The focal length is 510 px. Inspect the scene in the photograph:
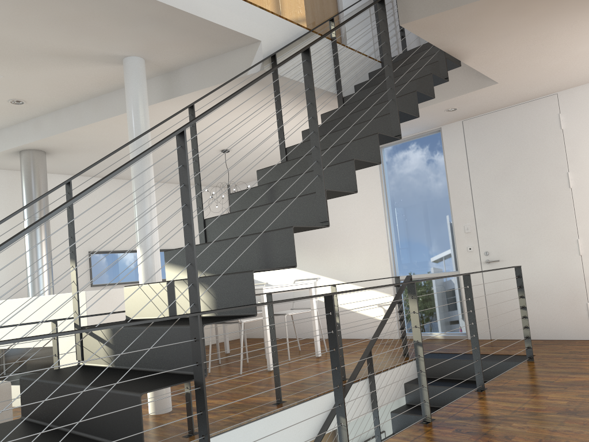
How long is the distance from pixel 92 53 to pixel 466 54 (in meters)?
2.55

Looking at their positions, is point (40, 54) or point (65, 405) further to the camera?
point (40, 54)

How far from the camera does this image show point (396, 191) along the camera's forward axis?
5746 mm

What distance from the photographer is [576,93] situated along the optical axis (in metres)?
4.46

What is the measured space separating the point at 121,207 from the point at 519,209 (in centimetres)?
446

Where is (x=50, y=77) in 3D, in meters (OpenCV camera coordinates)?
(-1.77, -1.14, 3.70)

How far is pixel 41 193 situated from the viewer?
469 cm

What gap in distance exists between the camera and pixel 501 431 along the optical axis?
2.32 m

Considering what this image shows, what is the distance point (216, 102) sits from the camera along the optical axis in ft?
13.0

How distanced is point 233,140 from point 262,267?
10.1 ft

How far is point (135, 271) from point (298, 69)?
12.2 feet

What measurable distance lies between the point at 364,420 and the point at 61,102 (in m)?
4.07

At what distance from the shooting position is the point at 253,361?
5082 millimetres

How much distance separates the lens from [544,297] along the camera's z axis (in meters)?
4.64

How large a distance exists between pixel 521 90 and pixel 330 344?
3.38m

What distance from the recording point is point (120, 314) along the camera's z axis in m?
4.00

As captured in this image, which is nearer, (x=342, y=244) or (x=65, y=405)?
(x=65, y=405)

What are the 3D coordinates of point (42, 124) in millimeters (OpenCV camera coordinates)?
(-2182, -956, 4422)

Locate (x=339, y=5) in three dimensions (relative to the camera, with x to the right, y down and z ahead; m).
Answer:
(0.38, -1.97, 4.39)

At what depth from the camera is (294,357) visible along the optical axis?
5108 mm

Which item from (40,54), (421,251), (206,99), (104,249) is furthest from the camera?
(104,249)

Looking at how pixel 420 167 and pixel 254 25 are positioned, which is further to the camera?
pixel 420 167

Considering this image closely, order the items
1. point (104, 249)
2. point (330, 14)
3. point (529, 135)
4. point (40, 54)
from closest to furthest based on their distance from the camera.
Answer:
point (40, 54) < point (330, 14) < point (529, 135) < point (104, 249)
